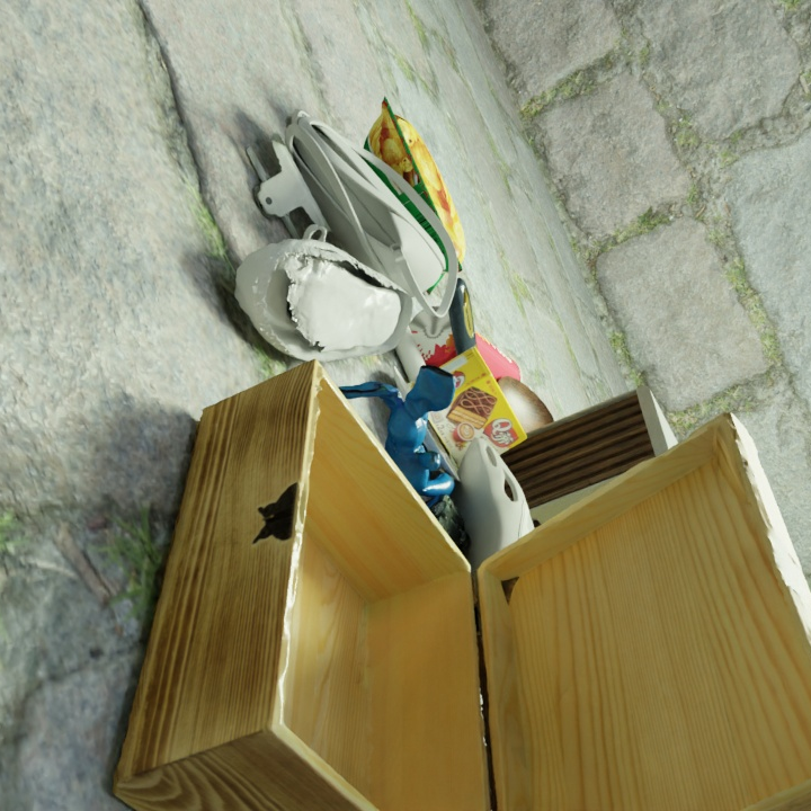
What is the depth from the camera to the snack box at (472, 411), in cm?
111.8
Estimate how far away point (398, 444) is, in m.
0.903
